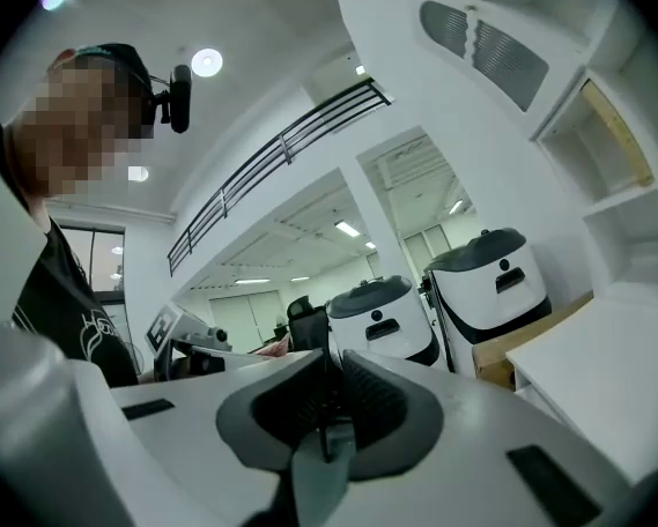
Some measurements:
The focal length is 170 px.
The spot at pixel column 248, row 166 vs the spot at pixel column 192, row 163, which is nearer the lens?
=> the spot at pixel column 248, row 166
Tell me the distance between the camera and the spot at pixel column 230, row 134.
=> 2.94 metres
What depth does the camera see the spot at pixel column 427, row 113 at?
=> 1.18 metres
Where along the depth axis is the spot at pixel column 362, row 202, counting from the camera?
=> 1.72 metres
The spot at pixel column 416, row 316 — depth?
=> 0.82 metres
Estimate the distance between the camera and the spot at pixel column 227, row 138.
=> 2.97 metres
